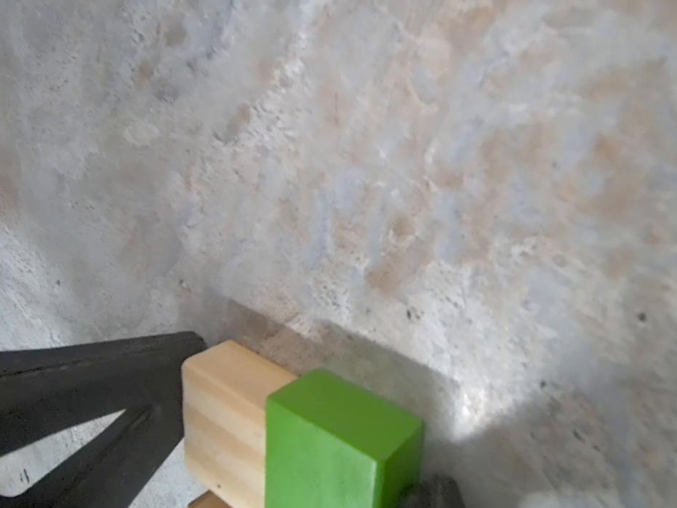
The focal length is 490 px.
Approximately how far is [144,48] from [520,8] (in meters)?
0.106

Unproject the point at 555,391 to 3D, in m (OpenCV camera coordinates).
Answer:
(0.036, 0.022, 0.077)

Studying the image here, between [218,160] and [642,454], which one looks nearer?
[642,454]

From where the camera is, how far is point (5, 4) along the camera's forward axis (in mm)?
189

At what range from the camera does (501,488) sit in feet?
0.287

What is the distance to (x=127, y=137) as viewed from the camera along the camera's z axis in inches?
6.03

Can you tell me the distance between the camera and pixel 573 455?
7.7cm

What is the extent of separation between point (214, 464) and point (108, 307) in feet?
0.260

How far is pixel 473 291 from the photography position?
8.4cm

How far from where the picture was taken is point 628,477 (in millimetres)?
71

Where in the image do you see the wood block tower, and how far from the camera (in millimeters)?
(286,494), 105 millimeters

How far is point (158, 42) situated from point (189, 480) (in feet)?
0.396

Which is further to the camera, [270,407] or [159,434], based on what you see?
[159,434]

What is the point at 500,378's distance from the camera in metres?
0.083

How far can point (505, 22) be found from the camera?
72 millimetres

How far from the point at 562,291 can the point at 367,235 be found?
0.040m

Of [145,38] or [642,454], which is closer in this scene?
[642,454]

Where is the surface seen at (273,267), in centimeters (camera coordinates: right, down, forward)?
(-1.4, 0.3, 12.0)
